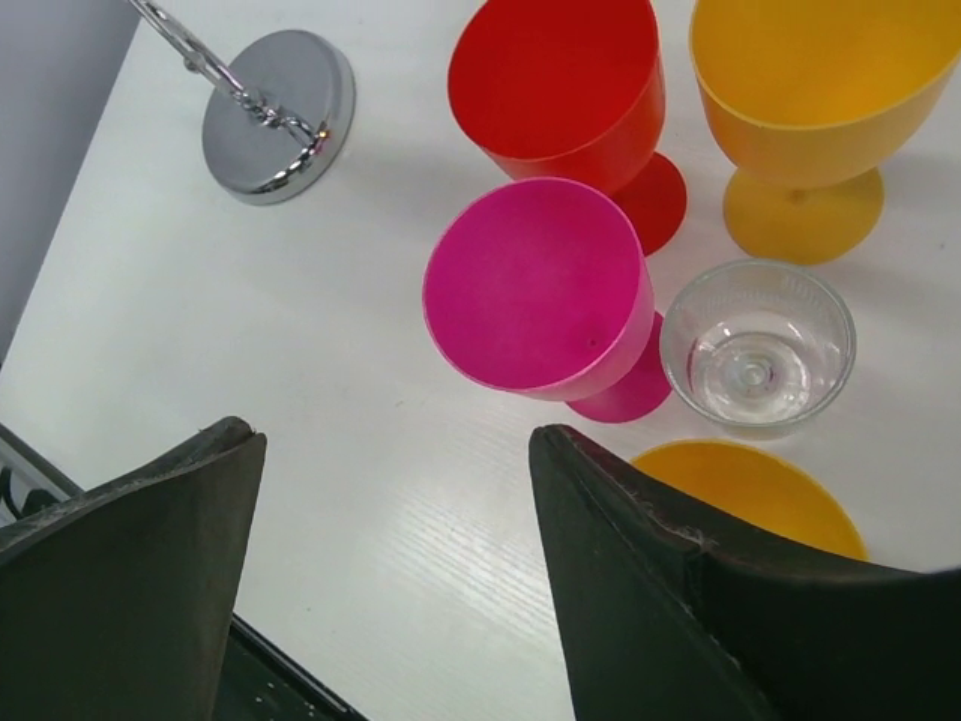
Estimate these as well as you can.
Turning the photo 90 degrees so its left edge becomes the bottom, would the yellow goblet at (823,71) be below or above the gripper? above
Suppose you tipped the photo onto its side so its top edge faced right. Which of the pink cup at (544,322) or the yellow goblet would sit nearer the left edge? the pink cup
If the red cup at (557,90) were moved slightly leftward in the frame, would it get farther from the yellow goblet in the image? yes
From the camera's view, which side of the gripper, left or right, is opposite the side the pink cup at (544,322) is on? left
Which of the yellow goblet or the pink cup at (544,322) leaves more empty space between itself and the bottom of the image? the yellow goblet
